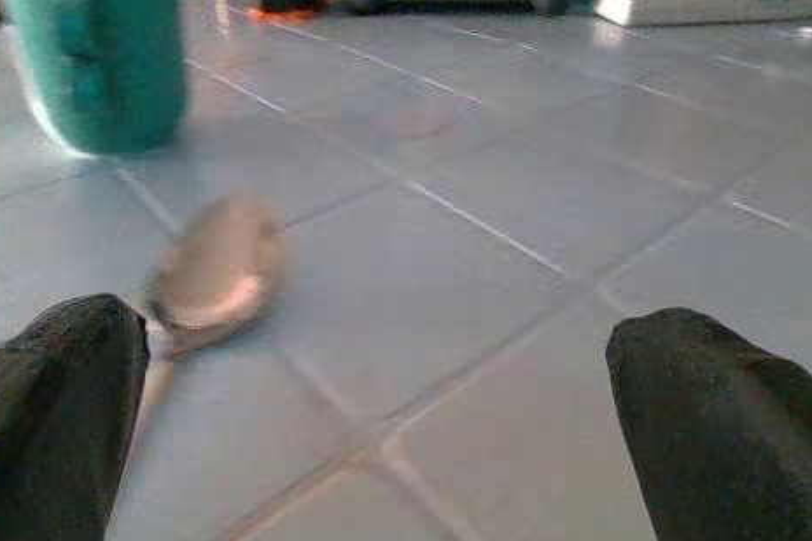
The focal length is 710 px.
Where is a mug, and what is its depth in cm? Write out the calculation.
Location: (90, 0)
Edge pixels: (17, 51), (180, 36)
Size in the image = sqrt((180 - 17)^2 + (51 - 36)^2) = 164 px
Real size: about 7.1 cm
Distance = focal length * real size / size in the image = 710 * 7.1 / 164 = 30.7 cm
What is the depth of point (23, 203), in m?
0.30
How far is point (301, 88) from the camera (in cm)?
43.6
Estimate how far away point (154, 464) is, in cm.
17.7
